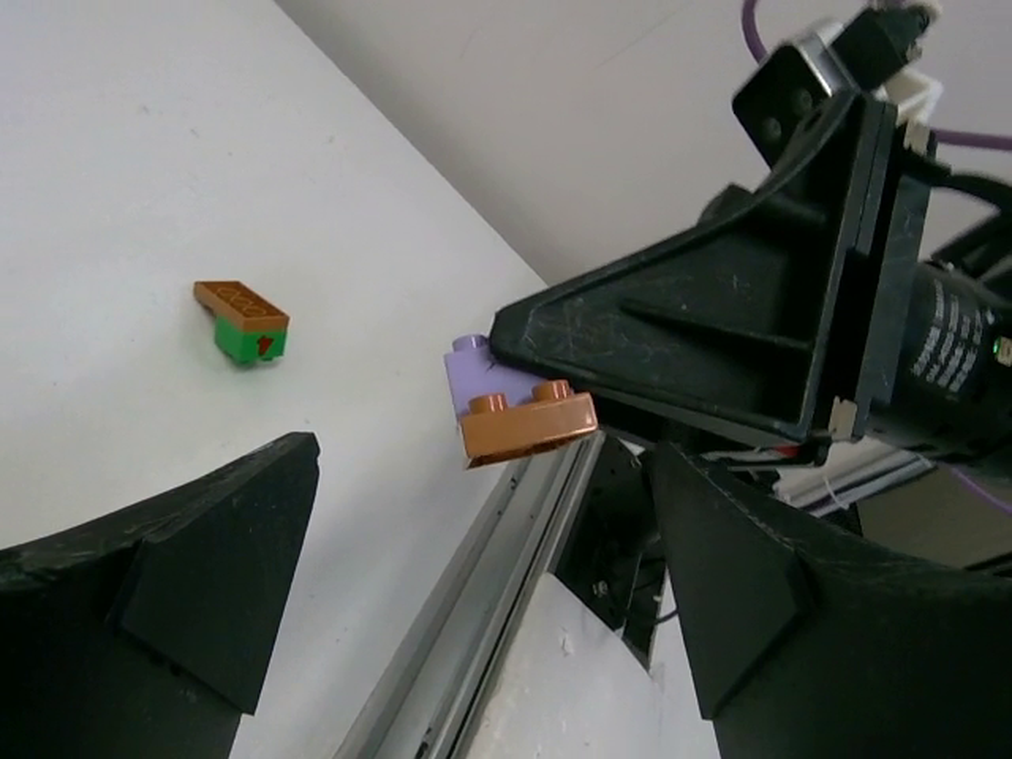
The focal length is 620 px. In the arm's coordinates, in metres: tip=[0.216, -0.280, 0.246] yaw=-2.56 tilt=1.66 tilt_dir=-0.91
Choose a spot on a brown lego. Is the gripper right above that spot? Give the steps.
Brown lego: at (500, 434)
Spot straight below the gripper: (480, 454)
Gap right in the picture ≈ 0.000 m
Gap up in the picture ≈ 0.001 m
Picture right, in the arm's axes = (cos(yaw), sin(yaw)) = (cos(-2.56), sin(-2.56)) = (-0.836, -0.549)
Picture up, in the arm's axes = (-sin(yaw), cos(yaw)) = (0.549, -0.836)
Move = gap right × picture right + gap up × picture up = 0.000 × (-0.836, -0.549) + 0.001 × (0.549, -0.836) = (0.001, -0.001) m
New position = tip + move = (0.216, -0.280) + (0.001, -0.001) = (0.217, -0.281) m
Distance to move = √(0.001² + (-0.001)²) = 0.001 m
Lined up (within 0.02 m)? 0.001 < 0.02, so yes
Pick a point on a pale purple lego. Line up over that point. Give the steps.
Pale purple lego: at (476, 375)
Spot straight below the gripper: (480, 454)
Gap right in the picture ≈ -0.006 m
Gap up in the picture ≈ 0.020 m
Picture right, in the arm's axes = (cos(yaw), sin(yaw)) = (cos(-2.56), sin(-2.56)) = (-0.836, -0.549)
Picture up, in the arm's axes = (-sin(yaw), cos(yaw)) = (0.549, -0.836)
Move = gap right × picture right + gap up × picture up = -0.006 × (-0.836, -0.549) + 0.020 × (0.549, -0.836) = (0.016, -0.013) m
New position = tip + move = (0.216, -0.280) + (0.016, -0.013) = (0.232, -0.293) m
Distance to move = √(0.016² + (-0.013)²) = 0.021 m
Lined up already (within 0.02 m)? 0.021 ≥ 0.02, so no
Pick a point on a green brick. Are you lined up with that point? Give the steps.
Green brick: at (237, 343)
Spot straight below the gripper: (480, 454)
Gap right in the picture ≈ -0.046 m
Gap up in the picture ≈ 0.196 m
Picture right, in the arm's axes = (cos(yaw), sin(yaw)) = (cos(-2.56), sin(-2.56)) = (-0.836, -0.549)
Picture up, in the arm's axes = (-sin(yaw), cos(yaw)) = (0.549, -0.836)
Move = gap right × picture right + gap up × picture up = -0.046 × (-0.836, -0.549) + 0.196 × (0.549, -0.836) = (0.146, -0.139) m
New position = tip + move = (0.216, -0.280) + (0.146, -0.139) = (0.362, -0.419) m
Distance to move = √(0.146² + (-0.139)²) = 0.202 m
Lined up (within 0.02 m)? 0.202 ≥ 0.02, so no
